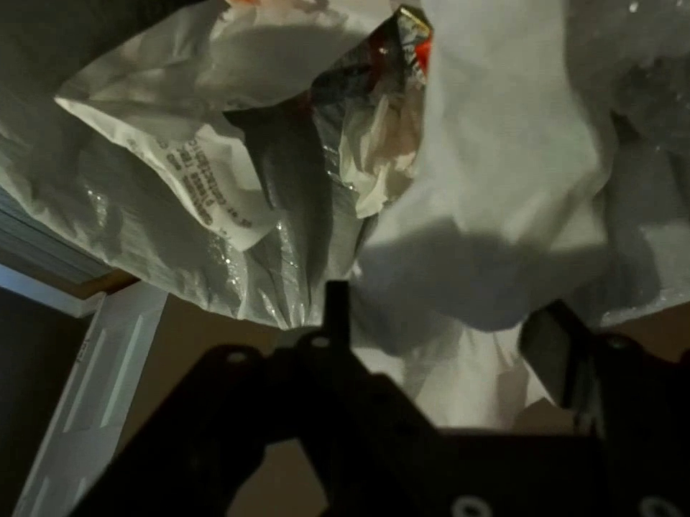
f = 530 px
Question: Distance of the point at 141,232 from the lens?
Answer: 9.2 in

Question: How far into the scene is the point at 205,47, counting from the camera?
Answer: 8.5 in

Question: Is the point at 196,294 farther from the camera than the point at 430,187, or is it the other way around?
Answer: The point at 196,294

